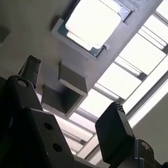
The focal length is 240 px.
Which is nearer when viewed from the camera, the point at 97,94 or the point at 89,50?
the point at 89,50

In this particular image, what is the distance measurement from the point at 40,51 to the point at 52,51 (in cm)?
1.3

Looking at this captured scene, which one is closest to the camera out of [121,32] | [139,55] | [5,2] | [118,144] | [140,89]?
[118,144]

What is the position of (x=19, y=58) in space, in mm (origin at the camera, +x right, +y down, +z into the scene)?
(-69, -27, 251)

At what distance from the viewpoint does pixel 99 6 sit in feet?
0.721

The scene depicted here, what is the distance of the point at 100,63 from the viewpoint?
0.856ft

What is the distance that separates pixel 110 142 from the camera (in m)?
0.132

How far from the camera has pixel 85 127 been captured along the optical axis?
310 millimetres

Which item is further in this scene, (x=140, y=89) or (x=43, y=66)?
(x=140, y=89)

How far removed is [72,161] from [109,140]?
6.1cm

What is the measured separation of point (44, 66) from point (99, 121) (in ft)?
0.405

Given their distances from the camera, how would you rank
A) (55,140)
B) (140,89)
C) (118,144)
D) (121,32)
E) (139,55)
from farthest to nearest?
(140,89), (139,55), (121,32), (118,144), (55,140)

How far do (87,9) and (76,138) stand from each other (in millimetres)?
174

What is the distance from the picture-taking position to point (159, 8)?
0.810ft

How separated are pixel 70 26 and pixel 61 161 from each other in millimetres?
173

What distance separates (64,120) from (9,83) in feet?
0.673

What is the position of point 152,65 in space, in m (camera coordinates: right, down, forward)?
(0.077, -0.021, 0.276)

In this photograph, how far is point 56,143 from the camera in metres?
0.078

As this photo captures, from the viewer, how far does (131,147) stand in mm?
117

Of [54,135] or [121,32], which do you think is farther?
[121,32]

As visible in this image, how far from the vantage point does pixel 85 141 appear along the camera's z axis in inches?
12.70

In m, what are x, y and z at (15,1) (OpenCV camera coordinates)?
(-0.065, -0.078, 0.224)

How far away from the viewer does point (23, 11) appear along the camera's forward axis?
229 millimetres
